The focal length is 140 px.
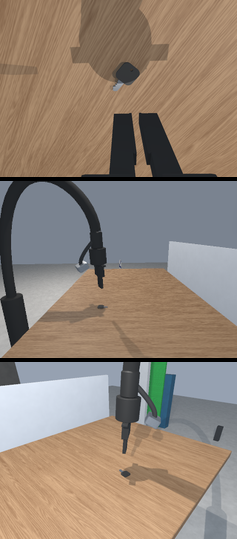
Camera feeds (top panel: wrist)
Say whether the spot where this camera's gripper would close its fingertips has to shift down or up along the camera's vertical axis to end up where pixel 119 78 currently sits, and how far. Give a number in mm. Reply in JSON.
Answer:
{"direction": "up", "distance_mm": 37}

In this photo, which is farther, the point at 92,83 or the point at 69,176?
the point at 69,176

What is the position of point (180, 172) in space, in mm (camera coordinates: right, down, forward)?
(28, 38, 63)

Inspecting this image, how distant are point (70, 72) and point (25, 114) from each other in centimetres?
10.7

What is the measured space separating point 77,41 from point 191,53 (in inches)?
5.66

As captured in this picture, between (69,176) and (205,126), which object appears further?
(69,176)

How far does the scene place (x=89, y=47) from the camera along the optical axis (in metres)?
0.174

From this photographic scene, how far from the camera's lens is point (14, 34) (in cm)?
16.7

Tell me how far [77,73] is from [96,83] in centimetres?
2.8

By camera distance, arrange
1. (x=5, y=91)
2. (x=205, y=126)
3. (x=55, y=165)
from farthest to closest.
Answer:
(x=55, y=165) > (x=205, y=126) > (x=5, y=91)

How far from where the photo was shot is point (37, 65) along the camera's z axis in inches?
7.24

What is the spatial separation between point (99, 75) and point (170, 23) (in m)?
0.107

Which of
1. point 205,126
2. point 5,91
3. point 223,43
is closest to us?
point 223,43

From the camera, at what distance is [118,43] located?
172mm

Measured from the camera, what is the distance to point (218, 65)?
18.4cm

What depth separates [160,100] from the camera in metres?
0.208

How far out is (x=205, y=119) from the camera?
0.736 feet

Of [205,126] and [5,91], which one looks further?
[205,126]

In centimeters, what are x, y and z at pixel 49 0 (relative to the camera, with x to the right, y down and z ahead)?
(-7.4, -9.6, 15.2)

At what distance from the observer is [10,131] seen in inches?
9.18

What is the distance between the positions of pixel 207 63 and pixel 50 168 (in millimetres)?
328

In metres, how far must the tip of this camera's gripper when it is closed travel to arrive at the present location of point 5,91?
0.197

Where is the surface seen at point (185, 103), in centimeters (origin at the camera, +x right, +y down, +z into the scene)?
(10.1, 2.2, 21.0)

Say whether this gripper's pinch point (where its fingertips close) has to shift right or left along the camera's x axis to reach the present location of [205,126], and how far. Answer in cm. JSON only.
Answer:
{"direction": "right", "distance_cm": 13.0}

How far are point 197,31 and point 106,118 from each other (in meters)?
0.172

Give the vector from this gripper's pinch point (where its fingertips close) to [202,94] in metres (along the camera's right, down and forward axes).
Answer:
(0.109, -0.014, 0.093)

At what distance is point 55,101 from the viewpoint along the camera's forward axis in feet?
0.682
